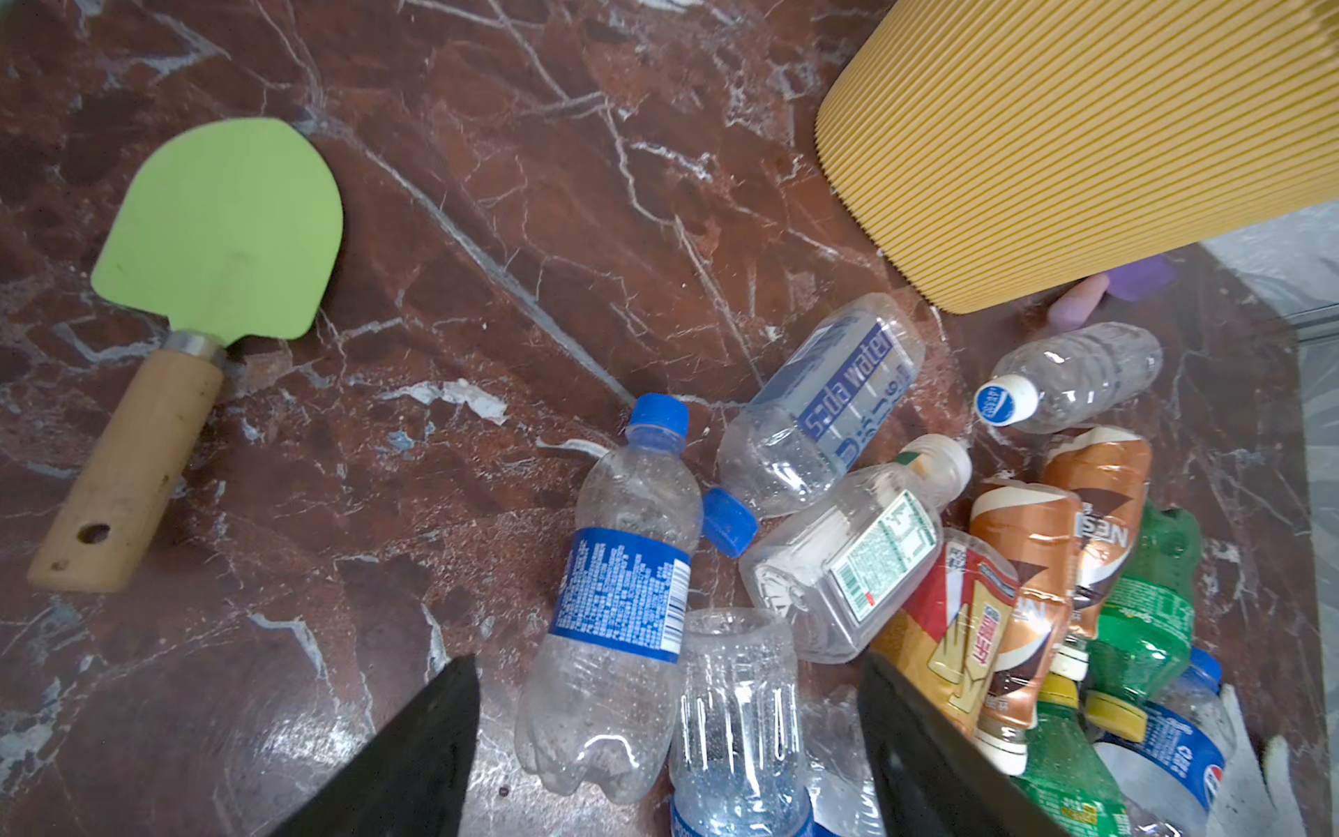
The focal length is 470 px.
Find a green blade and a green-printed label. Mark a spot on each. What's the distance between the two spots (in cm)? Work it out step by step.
Green blade: at (220, 248), depth ~ 19.7 cm
Green-printed label: at (1141, 600), depth ~ 32.7 cm
Gap in the image plane ~ 55.0 cm
Depth gap = 32.7 - 19.7 = 13.0 cm
Total distance = sqrt(gap in the image plane**2 + depth gap**2) = sqrt(55.0**2 + 13.0**2) = 56.5 cm
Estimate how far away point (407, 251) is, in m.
0.233
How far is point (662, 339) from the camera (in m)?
0.277
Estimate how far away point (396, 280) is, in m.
0.229
